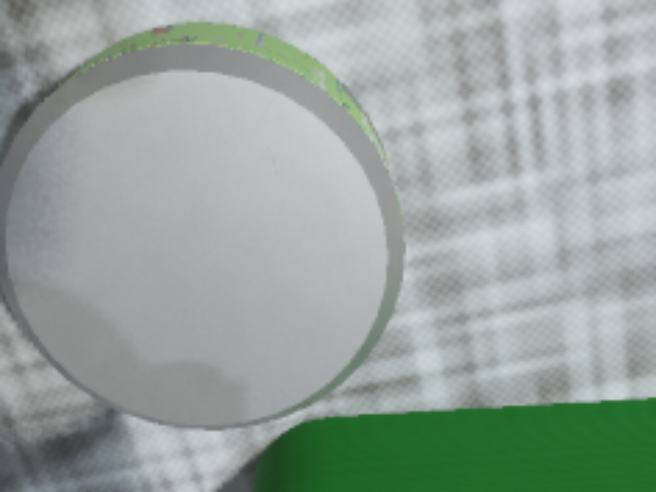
### Roughly how far is the can at <201, 229> from pixel <412, 148> in the actual scene?
(1) 2.3 inches
(2) 1.4 inches
(3) 5.8 inches
(4) 3.6 inches
1

### Which one's nearer, pixel <485, 348> or the can at <201, 229>?
(1) the can at <201, 229>
(2) pixel <485, 348>
1

### From this vantage point, how far off is pixel <535, 168>?
(1) 8.3 inches
(2) 13.1 inches
1

### How far does pixel <321, 382> sit from pixel <401, 162>?
(1) 3.4 inches
(2) 2.2 inches
(3) 1.4 inches
2

### Where along the depth axis is pixel <321, 382>, counting from the camera?
(1) 4.5 inches
(2) 7.5 inches
2

### What is the true 3D distance from pixel <271, 279> to pixel <485, 348>?
(1) 5.2 inches
(2) 9.3 inches
(3) 2.9 inches
3

### Check whether pixel <401, 162> lies at a greater depth than pixel <248, 259>.
(1) No
(2) Yes
2

### Please verify whether the lens is less than 4 inches from pixel <412, 148>.
(1) Yes
(2) No
2

